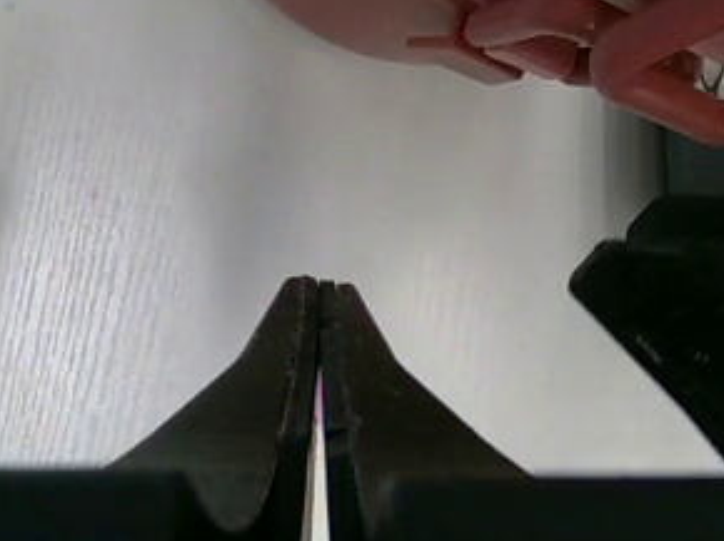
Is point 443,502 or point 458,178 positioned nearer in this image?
point 443,502

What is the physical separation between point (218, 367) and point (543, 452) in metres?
0.13

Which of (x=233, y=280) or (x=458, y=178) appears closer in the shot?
(x=233, y=280)

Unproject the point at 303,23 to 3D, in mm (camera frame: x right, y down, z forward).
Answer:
(-16, -66, 255)

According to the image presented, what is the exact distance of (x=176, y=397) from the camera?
0.28 m

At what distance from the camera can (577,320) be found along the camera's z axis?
0.35 meters

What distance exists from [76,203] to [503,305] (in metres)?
0.15

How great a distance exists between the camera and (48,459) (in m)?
0.26

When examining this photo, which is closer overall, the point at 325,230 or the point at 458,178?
the point at 325,230

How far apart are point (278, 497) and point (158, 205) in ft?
0.67

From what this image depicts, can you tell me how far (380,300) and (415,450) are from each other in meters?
0.22

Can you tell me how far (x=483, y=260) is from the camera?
0.32 metres

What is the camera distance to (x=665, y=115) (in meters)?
0.16

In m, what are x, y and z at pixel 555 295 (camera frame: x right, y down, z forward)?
(0.067, 0.008, 0.341)

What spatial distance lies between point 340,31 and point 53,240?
9.4 cm

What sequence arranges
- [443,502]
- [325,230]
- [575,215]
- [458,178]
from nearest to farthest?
[443,502] → [325,230] → [458,178] → [575,215]

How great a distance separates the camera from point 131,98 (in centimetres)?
26.1

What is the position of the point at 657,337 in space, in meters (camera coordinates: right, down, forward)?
(0.050, 0.011, 0.168)

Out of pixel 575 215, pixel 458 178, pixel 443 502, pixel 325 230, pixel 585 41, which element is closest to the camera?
pixel 443 502

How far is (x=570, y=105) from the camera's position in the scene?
335 mm

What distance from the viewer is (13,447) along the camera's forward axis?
259mm

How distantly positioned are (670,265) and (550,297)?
6.96 inches

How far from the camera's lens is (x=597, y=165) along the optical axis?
34.3 centimetres
